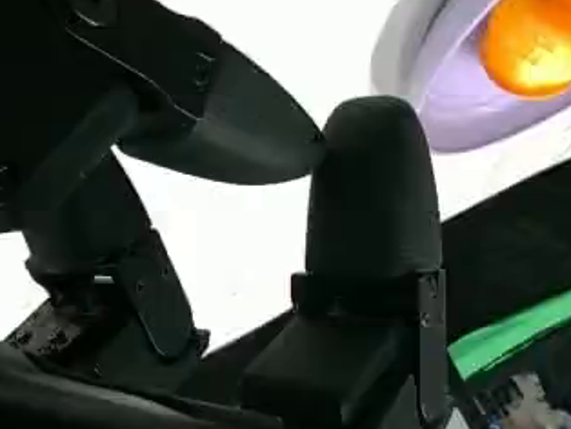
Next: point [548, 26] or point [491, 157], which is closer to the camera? point [548, 26]
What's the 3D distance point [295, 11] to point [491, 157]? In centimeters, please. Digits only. 31.1
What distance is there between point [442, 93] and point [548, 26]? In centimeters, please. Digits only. 8.0
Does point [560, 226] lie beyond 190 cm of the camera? No
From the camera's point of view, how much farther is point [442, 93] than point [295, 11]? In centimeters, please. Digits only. 9.9
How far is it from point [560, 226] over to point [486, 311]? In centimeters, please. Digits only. 16.2
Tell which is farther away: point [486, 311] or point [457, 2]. point [486, 311]
